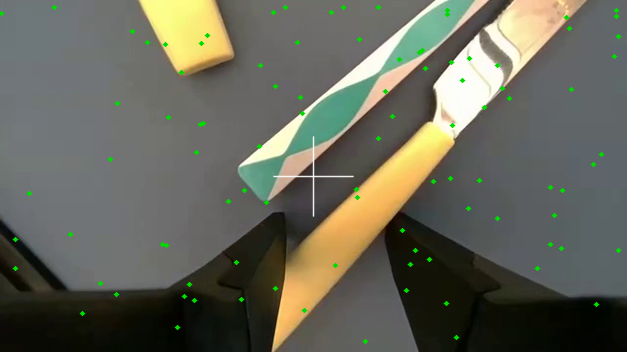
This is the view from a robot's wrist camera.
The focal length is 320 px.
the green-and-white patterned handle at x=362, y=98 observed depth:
8 centimetres
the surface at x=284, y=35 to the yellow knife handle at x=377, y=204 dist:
6 centimetres
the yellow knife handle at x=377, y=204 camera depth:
9 centimetres
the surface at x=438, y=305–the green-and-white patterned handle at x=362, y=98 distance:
6 centimetres
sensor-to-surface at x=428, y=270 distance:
8 centimetres
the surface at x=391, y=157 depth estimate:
9 centimetres
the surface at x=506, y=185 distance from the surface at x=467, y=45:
4 centimetres
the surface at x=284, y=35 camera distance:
9 centimetres
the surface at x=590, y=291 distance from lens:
10 centimetres
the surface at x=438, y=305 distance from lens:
8 centimetres
